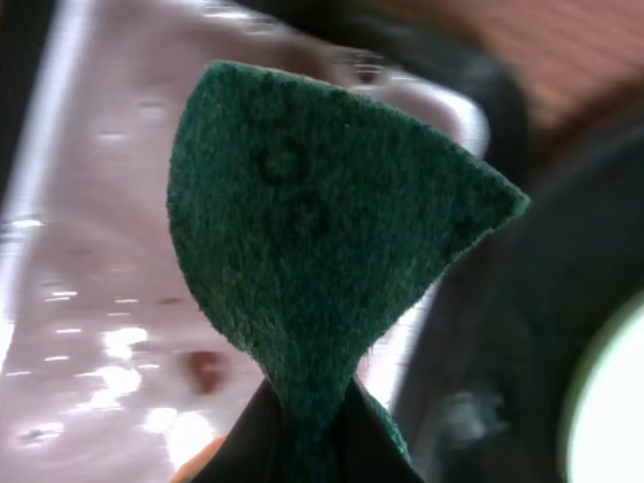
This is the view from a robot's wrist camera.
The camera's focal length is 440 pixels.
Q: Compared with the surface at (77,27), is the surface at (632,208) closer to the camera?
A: no
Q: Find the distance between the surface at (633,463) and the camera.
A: roughly 0.235 m
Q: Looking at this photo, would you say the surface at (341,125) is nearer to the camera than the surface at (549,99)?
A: yes
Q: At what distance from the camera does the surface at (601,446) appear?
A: roughly 0.229 m
